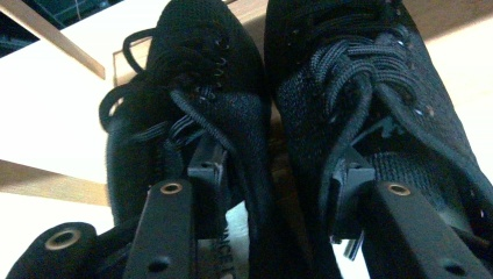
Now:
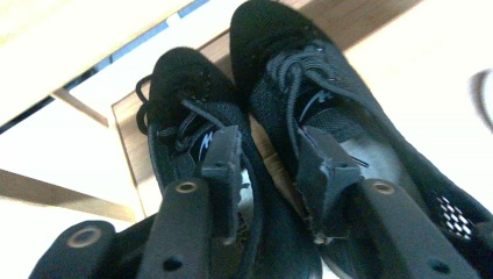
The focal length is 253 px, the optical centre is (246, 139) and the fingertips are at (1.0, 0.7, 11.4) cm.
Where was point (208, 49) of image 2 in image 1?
[241, 3]
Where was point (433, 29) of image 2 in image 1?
out of view
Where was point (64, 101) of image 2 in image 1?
[49, 42]
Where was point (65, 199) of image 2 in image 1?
[12, 180]
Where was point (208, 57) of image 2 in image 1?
[237, 15]
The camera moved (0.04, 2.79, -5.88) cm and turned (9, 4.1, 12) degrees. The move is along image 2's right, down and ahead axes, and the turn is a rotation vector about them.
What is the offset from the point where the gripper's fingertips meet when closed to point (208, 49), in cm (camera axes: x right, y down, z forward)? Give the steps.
Same point in image 1: (241, 3)
Lens distortion: small
With the camera's turn undone = (241, 3) rotated by (-9, -4.1, -12) degrees = (201, 55)
Disparity in x = 201 - 208 = -7 px, too small to triangulate
Depth ≈ 31.7 cm
Right of the camera = (x - centre x) · depth / focal length = (208 - 246) · 31.7 / 253 = -4.8 cm
Down from the camera = (y - centre y) · depth / focal length = (49 - 139) · 31.7 / 253 = -11.3 cm
Offset = (right, down, depth) - fingertips = (-4.8, -11.3, 31.7) - (1.0, 0.7, 11.4) = (-5.8, -12.0, 20.3) cm
Between the fingers? no
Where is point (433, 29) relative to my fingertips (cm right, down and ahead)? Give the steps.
Same point in image 1: out of view, so can't triangulate
Depth ≈ 25.9 cm
Right of the camera ≈ 19.3 cm
Down from the camera ≈ -11.4 cm
Offset = (right, down, depth) - fingertips = (19.3, -11.4, 25.9) - (1.0, 0.7, 11.4) = (18.3, -12.1, 14.5) cm
Between the fingers? no
